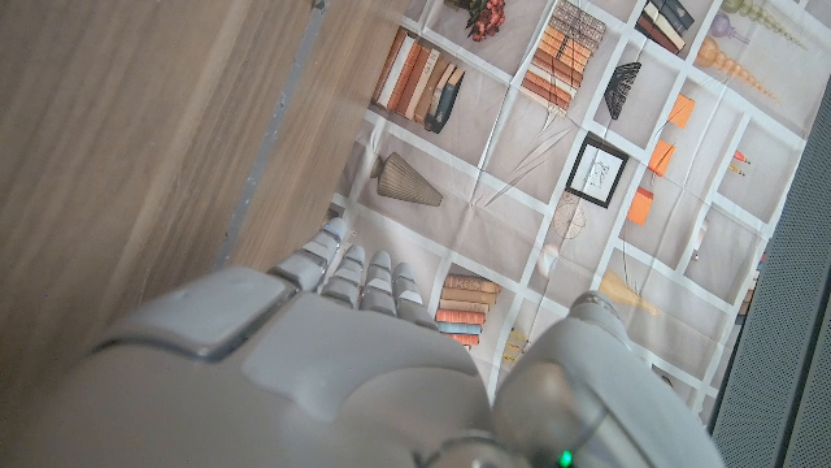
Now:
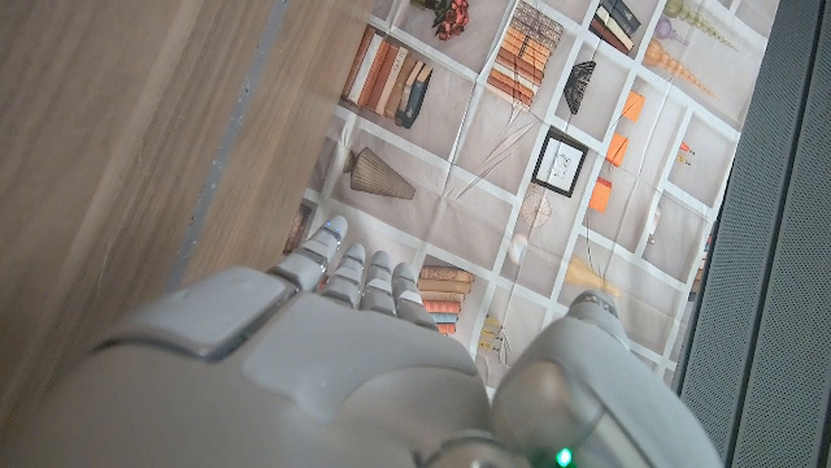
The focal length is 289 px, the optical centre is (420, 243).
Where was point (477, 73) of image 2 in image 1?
[511, 76]
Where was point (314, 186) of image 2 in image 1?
[342, 190]
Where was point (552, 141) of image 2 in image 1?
[589, 147]
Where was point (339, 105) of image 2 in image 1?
[369, 109]
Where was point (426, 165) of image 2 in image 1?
[454, 171]
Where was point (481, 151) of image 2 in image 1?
[512, 157]
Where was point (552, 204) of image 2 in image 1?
[587, 215]
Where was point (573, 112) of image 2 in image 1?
[613, 117]
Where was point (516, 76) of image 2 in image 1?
[552, 78]
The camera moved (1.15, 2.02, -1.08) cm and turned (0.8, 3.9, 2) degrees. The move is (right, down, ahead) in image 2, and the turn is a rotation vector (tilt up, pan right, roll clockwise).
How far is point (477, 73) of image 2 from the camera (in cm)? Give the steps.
Same point in image 1: (511, 76)
Lens distortion: small, but non-square pixels can throw off triangulation
Depth by eye: about 56.6 cm
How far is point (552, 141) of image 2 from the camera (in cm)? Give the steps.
Same point in image 1: (589, 147)
Lens distortion: small
With the camera's turn undone = (589, 147) rotated by (-0.8, -3.9, -2) degrees = (560, 150)
Disparity in y = 150 - 141 = 9 px, too small to triangulate
Depth by eye: about 59.4 cm
